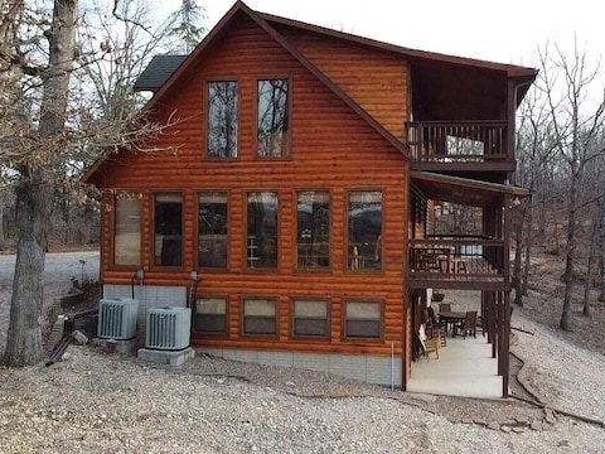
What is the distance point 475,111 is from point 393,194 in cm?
617

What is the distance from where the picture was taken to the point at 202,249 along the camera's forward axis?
12576mm

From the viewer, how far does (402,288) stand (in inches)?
457

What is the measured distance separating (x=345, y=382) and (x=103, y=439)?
219 inches

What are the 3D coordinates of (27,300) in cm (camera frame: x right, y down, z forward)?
(-490, 131, 1013)

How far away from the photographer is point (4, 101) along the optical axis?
5.98 metres

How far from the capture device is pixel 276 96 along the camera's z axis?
12236 mm

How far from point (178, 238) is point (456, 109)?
359 inches

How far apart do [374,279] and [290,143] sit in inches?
136

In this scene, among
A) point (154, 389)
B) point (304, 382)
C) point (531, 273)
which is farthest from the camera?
point (531, 273)

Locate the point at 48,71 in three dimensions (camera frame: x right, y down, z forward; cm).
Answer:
(-352, -216, 789)

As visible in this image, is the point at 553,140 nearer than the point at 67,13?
No

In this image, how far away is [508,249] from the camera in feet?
37.5

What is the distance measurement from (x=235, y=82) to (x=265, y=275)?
4.34 metres

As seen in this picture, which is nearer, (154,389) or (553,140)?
(154,389)

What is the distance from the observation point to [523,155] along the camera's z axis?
29288 mm

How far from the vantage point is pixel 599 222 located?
24292 mm

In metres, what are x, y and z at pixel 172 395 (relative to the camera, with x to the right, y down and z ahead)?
(-2.09, 2.71, 9.04)

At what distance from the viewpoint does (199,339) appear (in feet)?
41.0

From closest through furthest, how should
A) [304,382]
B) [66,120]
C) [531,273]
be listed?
[66,120], [304,382], [531,273]

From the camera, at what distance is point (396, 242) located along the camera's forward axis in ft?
38.1

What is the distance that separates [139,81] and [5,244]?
80.0 ft

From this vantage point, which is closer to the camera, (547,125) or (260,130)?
(260,130)
